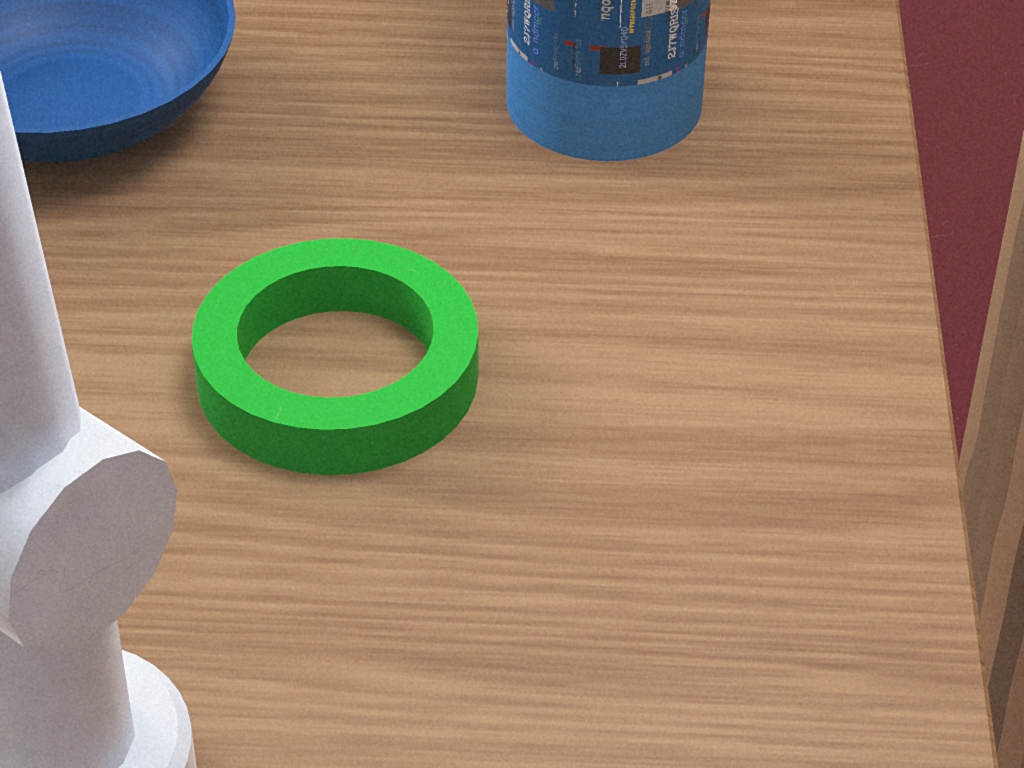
How far does the point at column 153, row 39 lie from the point of view of this shot?
a) 84.6 inches b) 42.6 inches
b) 42.6 inches

dist the point at column 153, row 39 to the point at column 128, row 622?
a) 3.8 inches b) 7.2 inches c) 13.4 inches
c) 13.4 inches

is the point at column 34, row 597 nearer to camera compared to the point at column 401, row 550
a) No b) Yes
b) Yes

What's farther from the viewpoint: the point at column 991, row 279 or the point at column 654, row 171?
a) the point at column 991, row 279 b) the point at column 654, row 171
a) the point at column 991, row 279

How far is the point at column 128, row 622 from me, looking through this camera?
a) 49.0 inches b) 33.2 inches
b) 33.2 inches

How far away from the viewer does the point at column 628, row 11 sit?
a) 65.0 inches b) 38.8 inches
b) 38.8 inches

Using depth, how far is the point at column 654, row 171 from the point at column 628, row 11?
a) 3.1 inches b) 1.5 inches c) 0.4 inches d) 0.7 inches
a) 3.1 inches

